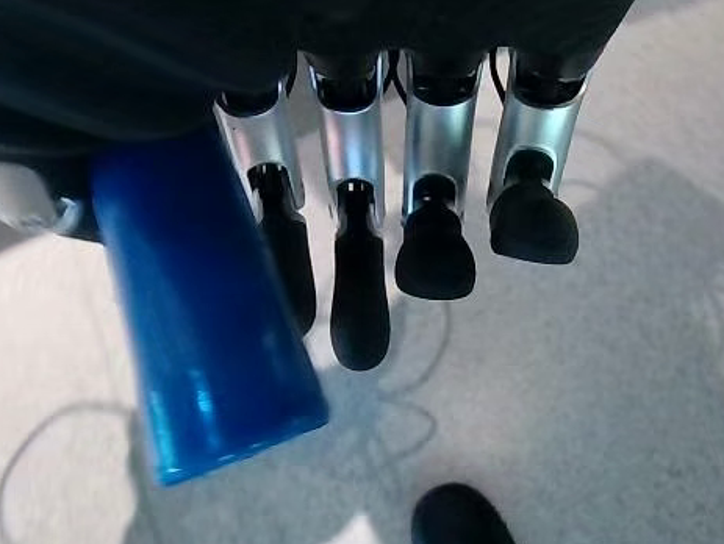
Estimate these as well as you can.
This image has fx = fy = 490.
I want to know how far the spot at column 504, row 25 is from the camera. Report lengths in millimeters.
70 millimeters
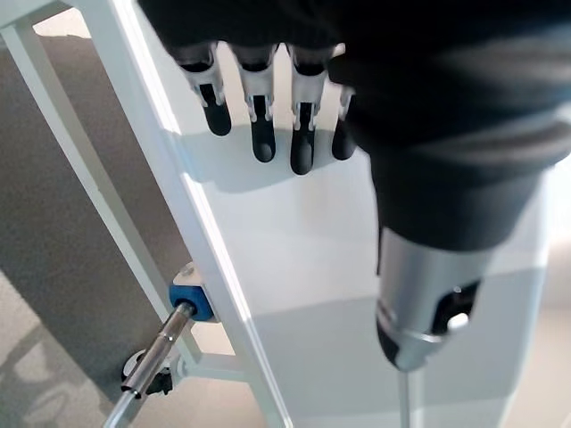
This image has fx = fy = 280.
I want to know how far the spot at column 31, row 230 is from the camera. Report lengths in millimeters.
405 millimeters
